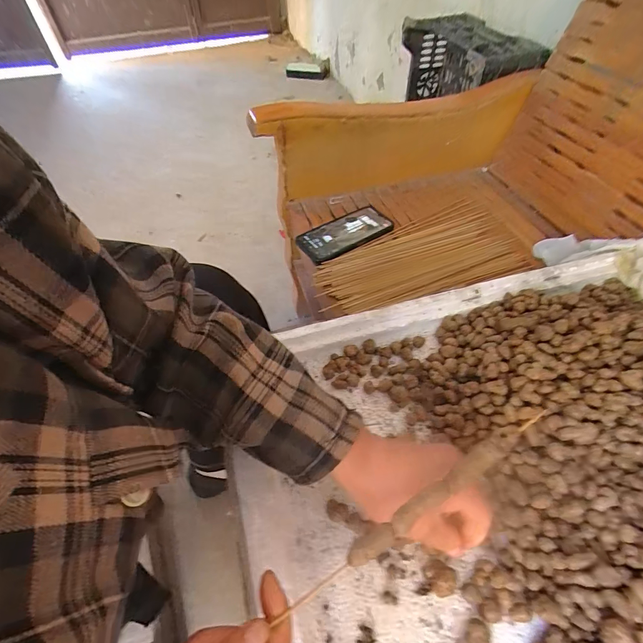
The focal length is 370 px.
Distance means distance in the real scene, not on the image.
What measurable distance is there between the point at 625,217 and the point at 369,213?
0.387 metres

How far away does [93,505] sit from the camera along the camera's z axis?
0.166 meters

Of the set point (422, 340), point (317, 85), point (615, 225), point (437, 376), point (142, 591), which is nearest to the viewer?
point (142, 591)

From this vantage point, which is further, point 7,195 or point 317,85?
point 317,85

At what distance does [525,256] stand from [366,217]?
26.8cm

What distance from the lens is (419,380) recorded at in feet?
1.355

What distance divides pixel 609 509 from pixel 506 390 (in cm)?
12.0

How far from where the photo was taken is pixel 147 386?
28.0cm

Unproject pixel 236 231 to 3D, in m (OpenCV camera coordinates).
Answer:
(-0.295, -0.312, 1.292)

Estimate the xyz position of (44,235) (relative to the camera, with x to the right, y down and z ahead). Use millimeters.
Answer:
(-117, -37, 157)

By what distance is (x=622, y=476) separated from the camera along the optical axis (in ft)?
1.039

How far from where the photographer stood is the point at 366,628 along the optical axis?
11.19 inches

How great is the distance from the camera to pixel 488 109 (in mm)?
688

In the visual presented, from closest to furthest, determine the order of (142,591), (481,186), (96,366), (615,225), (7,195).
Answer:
(7,195), (96,366), (142,591), (615,225), (481,186)

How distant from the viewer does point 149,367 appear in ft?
0.896

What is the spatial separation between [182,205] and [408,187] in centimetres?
100.1

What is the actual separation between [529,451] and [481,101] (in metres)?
0.657

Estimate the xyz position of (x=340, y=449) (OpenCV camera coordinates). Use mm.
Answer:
(13, 90, 261)

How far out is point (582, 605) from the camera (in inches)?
10.71

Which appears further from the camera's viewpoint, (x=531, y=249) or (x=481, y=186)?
(x=481, y=186)

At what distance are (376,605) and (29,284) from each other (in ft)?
1.067

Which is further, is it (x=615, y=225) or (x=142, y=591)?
(x=615, y=225)

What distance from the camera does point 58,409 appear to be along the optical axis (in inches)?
6.29
